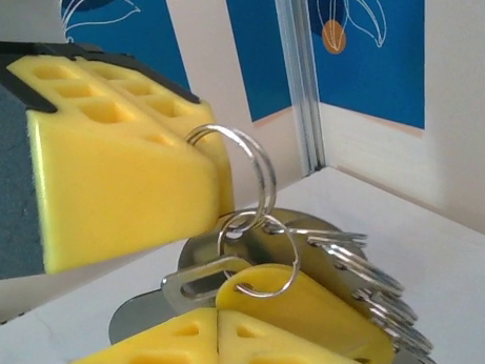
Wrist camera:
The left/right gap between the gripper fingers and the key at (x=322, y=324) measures 0.9 in right.
